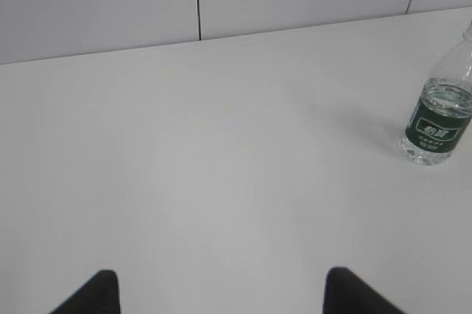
camera-to-bottle distance (mm)	422
sideways alignment to the bottle (mm; use signs: + is right)	236
